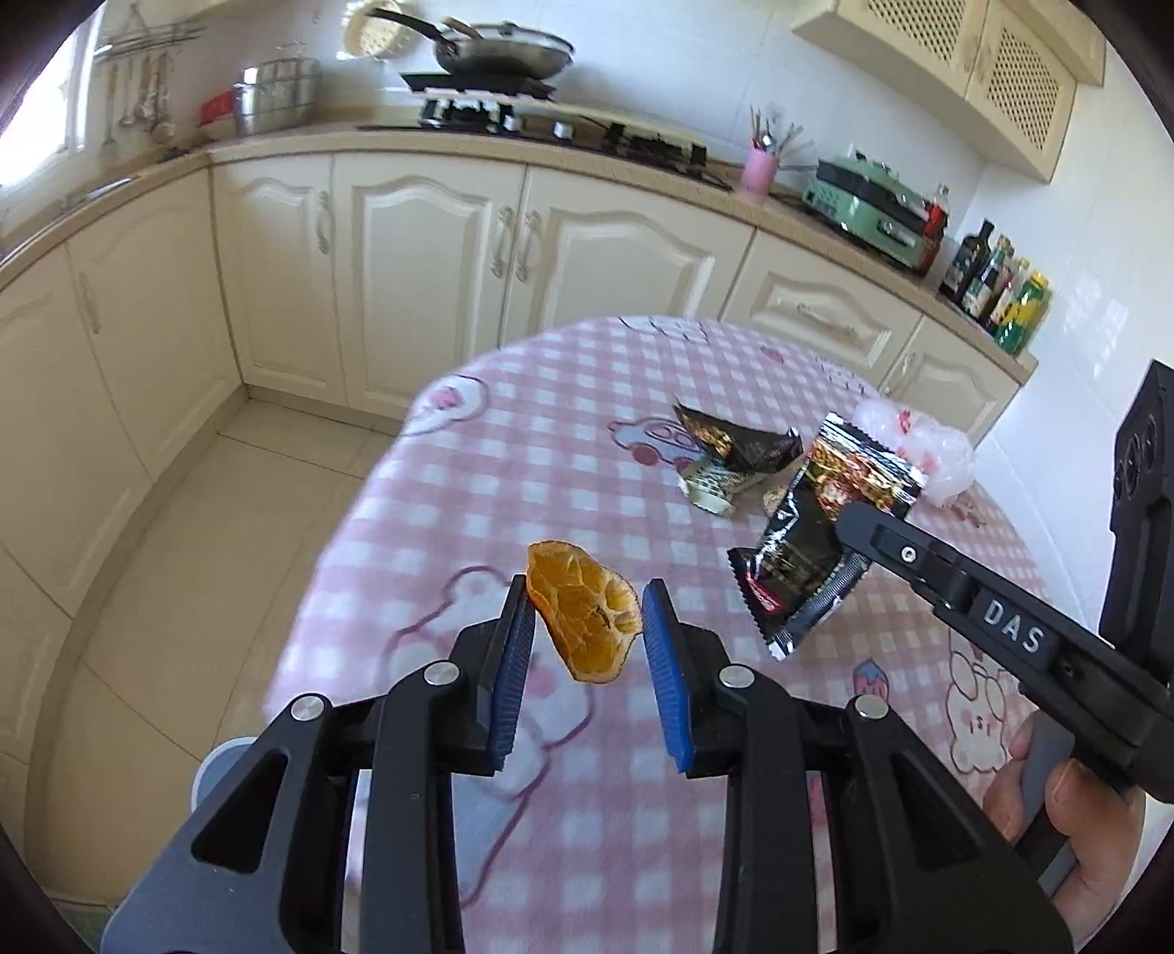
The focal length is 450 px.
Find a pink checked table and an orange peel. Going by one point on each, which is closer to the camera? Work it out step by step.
Pink checked table: pixel (557, 456), depth ≈ 23.7 cm
Orange peel: pixel (582, 621), depth ≈ 11.5 cm
Comparison: 11.5 < 23.7
Closer to the camera: orange peel
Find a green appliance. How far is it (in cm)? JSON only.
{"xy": [872, 205], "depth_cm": 68.5}
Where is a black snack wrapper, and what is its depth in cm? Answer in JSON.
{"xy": [821, 543], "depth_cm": 17.4}
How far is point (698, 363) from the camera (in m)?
0.338
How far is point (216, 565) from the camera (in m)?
0.776
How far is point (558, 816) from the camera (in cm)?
12.0
